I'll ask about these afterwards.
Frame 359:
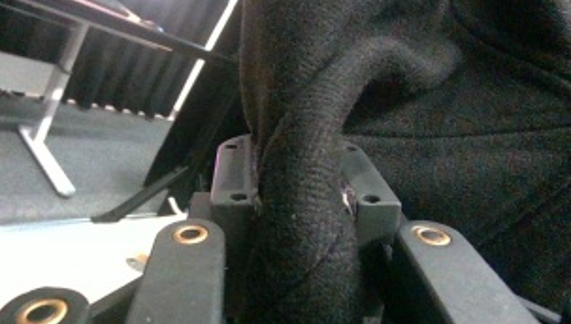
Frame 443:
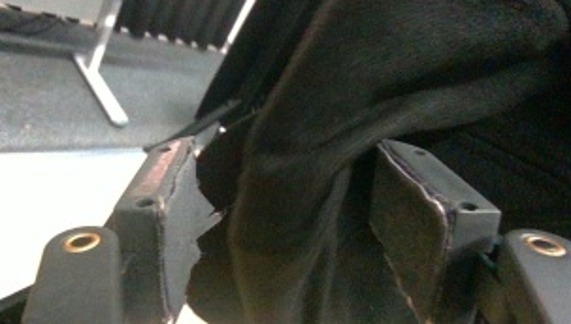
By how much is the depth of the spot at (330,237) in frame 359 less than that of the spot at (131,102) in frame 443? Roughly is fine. 175 centimeters.
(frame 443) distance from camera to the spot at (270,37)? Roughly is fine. 154 centimeters.
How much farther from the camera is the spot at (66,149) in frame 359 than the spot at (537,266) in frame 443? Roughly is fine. 186 centimeters.
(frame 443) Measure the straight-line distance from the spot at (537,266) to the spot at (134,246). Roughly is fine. 7 centimeters.
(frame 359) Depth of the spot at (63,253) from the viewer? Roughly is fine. 52 centimeters.
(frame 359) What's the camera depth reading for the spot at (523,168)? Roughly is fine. 17 centimeters.
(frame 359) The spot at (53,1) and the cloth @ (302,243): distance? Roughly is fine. 113 centimeters.
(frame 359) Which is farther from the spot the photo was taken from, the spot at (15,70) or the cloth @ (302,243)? The spot at (15,70).
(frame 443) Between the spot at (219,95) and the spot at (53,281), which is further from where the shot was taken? The spot at (219,95).
